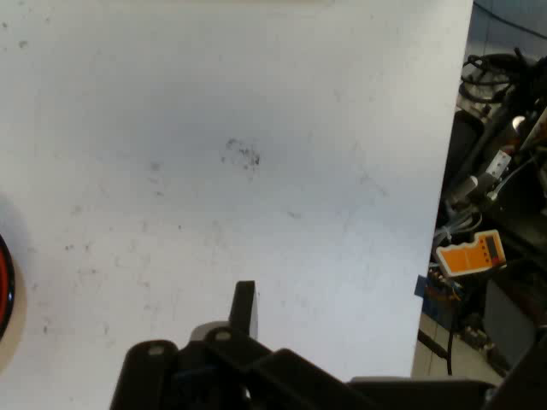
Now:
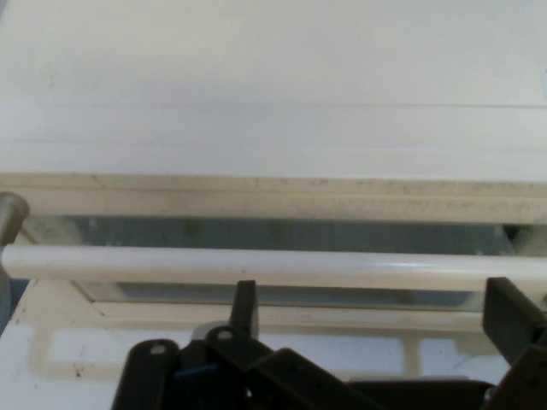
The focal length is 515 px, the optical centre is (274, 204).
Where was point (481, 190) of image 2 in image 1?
out of view
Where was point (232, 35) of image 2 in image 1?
out of view
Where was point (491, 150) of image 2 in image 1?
out of view
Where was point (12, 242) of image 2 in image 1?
out of view
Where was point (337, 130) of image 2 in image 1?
out of view
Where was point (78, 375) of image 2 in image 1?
out of view
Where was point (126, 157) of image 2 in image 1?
out of view
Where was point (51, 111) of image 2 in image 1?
out of view
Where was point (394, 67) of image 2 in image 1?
out of view
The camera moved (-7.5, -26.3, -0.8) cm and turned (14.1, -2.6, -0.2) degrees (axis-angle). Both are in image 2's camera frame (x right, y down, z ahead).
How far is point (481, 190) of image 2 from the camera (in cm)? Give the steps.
Same point in image 1: out of view, so can't triangulate
Depth ≈ 32.9 cm
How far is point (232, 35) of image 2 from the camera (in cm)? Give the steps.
Same point in image 1: out of view, so can't triangulate
Depth ≈ 39.8 cm
